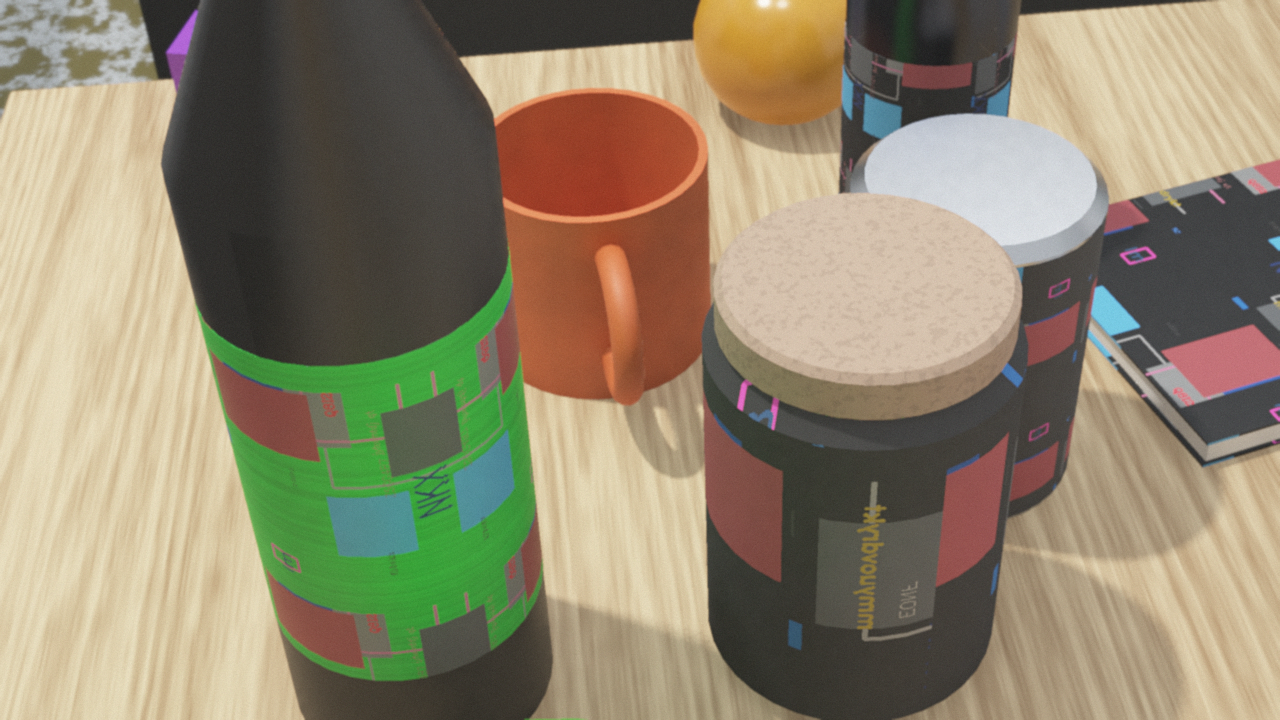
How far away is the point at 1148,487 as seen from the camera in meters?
0.577

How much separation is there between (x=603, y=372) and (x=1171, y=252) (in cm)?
21.2

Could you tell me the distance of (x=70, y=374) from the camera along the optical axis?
0.641 metres

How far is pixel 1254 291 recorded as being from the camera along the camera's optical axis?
2.077 ft

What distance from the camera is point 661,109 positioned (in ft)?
2.040

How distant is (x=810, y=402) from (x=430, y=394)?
91 mm

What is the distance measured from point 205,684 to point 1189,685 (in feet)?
0.936

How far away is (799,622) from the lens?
482mm

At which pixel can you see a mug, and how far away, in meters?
(607, 254), 0.571 meters

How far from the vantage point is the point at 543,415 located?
0.615 m

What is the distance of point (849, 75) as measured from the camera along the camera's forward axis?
62.0 centimetres

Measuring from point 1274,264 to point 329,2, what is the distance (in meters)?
0.401

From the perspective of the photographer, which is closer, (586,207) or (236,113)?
(236,113)

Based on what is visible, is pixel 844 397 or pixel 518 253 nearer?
pixel 844 397

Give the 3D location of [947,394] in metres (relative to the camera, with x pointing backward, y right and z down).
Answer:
(-0.433, 0.074, 0.008)

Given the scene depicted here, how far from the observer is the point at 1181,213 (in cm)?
66.9

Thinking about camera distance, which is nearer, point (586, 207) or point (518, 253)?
point (518, 253)

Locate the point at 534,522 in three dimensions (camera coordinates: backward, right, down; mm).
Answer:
(-486, -28, 44)
